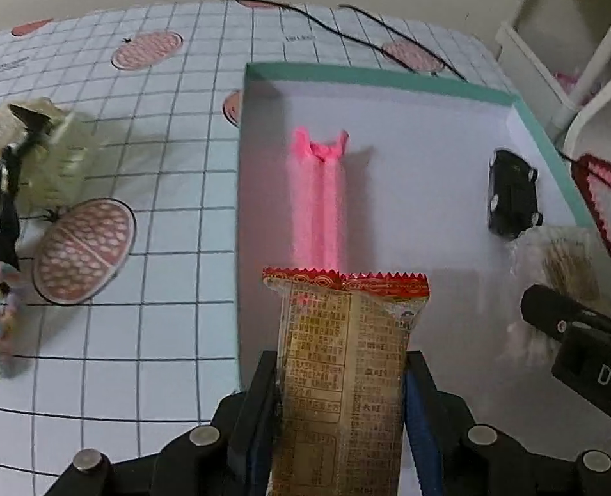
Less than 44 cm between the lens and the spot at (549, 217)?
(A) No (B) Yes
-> B
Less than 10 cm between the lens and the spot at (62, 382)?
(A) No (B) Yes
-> A
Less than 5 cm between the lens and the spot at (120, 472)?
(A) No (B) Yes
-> A
